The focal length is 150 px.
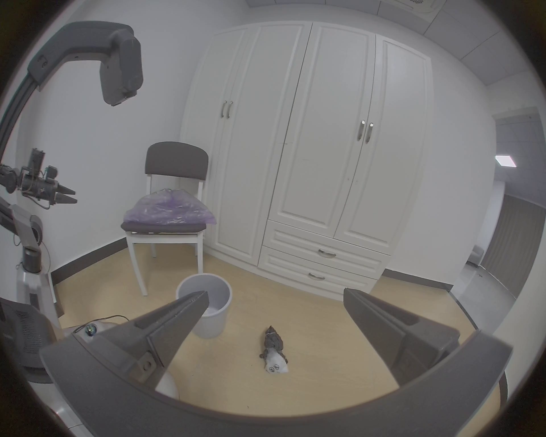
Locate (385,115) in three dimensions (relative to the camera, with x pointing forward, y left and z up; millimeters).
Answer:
(543, -575, 528)

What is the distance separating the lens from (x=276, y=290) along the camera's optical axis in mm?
932

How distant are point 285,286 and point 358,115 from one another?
1125mm

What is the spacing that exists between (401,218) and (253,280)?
3.300 feet

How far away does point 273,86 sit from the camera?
65.1 centimetres

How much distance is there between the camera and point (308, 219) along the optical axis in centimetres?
81.6

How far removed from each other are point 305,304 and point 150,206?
0.993 metres

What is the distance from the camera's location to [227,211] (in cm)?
94.3

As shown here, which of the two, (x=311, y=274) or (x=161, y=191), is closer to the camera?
(x=161, y=191)

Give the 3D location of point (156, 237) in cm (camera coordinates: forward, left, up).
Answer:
(54.0, 51.2, -8.0)

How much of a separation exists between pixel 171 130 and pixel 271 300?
151.7cm

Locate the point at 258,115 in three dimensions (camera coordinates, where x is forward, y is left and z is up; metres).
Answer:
(0.723, 0.081, 0.576)

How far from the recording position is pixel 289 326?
0.684 meters

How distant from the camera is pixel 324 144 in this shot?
68.2cm

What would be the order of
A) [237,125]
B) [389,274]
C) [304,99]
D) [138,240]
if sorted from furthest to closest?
[389,274] → [237,125] → [304,99] → [138,240]

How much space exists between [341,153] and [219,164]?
70.9cm

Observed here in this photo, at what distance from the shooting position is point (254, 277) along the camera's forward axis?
3.301 feet

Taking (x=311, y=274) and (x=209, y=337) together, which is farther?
(x=311, y=274)

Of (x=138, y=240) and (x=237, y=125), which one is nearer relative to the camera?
(x=138, y=240)

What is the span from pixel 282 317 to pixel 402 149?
1112 mm

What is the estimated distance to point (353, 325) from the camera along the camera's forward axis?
71.7 cm

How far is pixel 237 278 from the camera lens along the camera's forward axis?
3.134ft

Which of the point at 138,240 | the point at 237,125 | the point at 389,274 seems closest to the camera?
the point at 138,240
